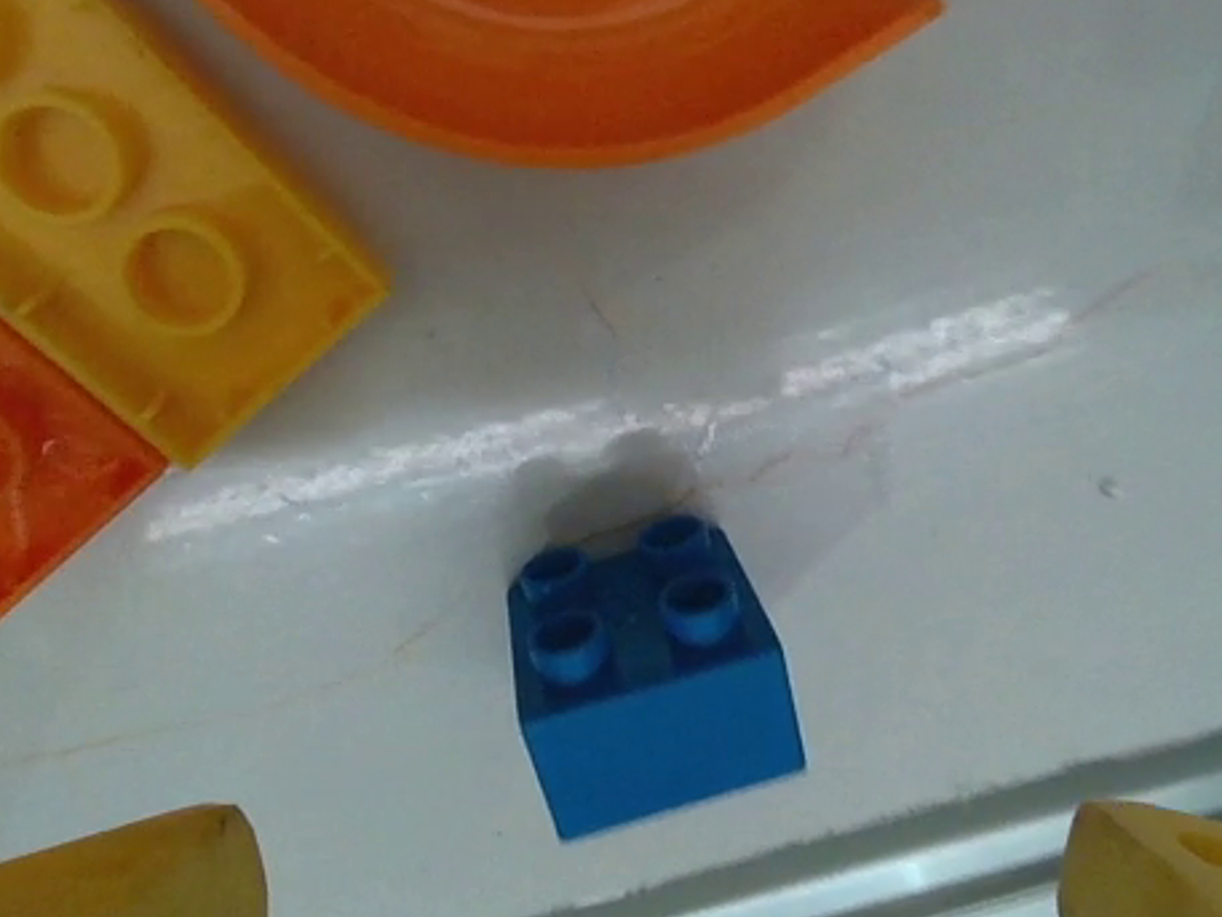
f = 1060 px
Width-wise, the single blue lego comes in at 0.031 m.
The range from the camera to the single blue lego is 0.120 m.
